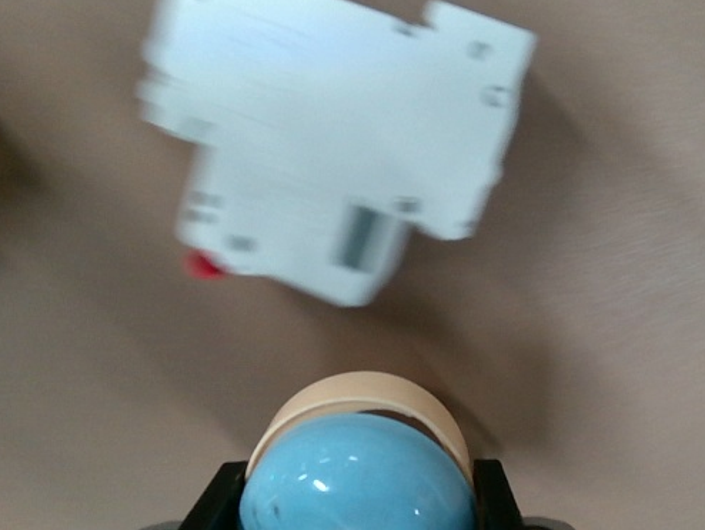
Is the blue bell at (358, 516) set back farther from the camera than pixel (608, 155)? no
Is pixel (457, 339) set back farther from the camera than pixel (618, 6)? yes
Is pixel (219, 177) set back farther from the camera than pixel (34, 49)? no
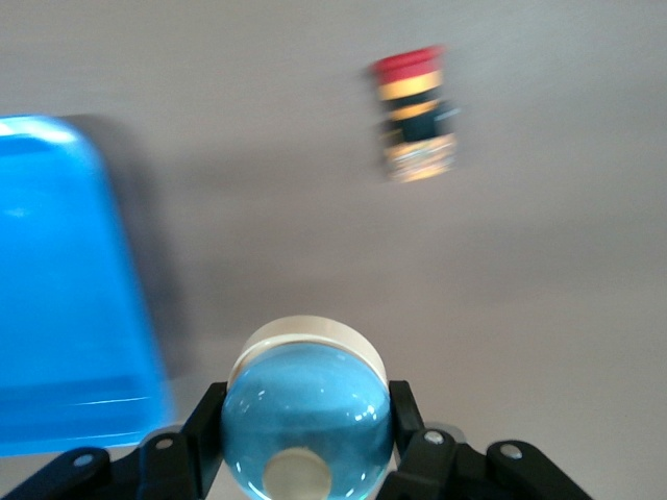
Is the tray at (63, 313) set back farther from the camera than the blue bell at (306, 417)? yes
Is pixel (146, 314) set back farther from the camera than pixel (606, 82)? yes
